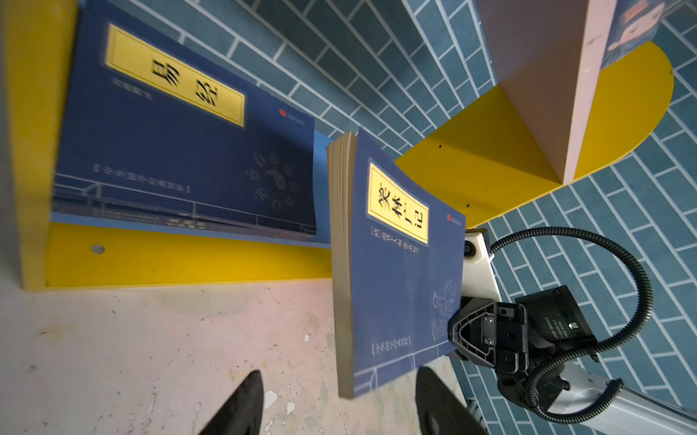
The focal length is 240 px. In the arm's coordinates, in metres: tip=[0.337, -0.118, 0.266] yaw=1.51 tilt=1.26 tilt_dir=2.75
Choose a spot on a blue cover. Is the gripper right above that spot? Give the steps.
Blue cover: pixel (405, 284)
Going straight down, the gripper lands at: (145, 418)
Gap right in the image ≈ 0.066 m
Gap up in the image ≈ 0.060 m
Image right, in the arm's axes = (cos(yaw), sin(yaw)) = (cos(1.51), sin(1.51)) = (0.061, 0.998)
Image up, in the arm's axes = (-sin(yaw), cos(yaw)) = (-0.998, 0.061)
Move = gap right * image right + gap up * image up = 0.066 * (0.061, 0.998) + 0.060 * (-0.998, 0.061) = (-0.056, 0.070) m
Goal = tip + move = (0.337, -0.118) + (-0.056, 0.070) = (0.281, -0.048) m
Distance to move = sqrt((-0.056)^2 + 0.070^2) = 0.090 m
Lined up (within 0.02 m)? 0.090 >= 0.02, so no
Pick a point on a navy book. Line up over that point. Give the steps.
Navy book: pixel (180, 141)
Going straight down, the gripper lands at: (145, 418)
Gap right in the image ≈ -0.082 m (measured in the arm's xy plane; from this camera angle, the point appears right of the landing spot)
Gap up in the image ≈ 0.142 m
Image right, in the arm's axes = (cos(yaw), sin(yaw)) = (cos(1.51), sin(1.51)) = (0.061, 0.998)
Image up, in the arm's axes = (-sin(yaw), cos(yaw)) = (-0.998, 0.061)
Move = gap right * image right + gap up * image up = -0.082 * (0.061, 0.998) + 0.142 * (-0.998, 0.061) = (-0.147, -0.073) m
Goal = tip + move = (0.337, -0.118) + (-0.147, -0.073) = (0.190, -0.191) m
Distance to move = sqrt((-0.147)^2 + (-0.073)^2) = 0.164 m
Lined up before moving (within 0.02 m)? 0.164 >= 0.02, so no
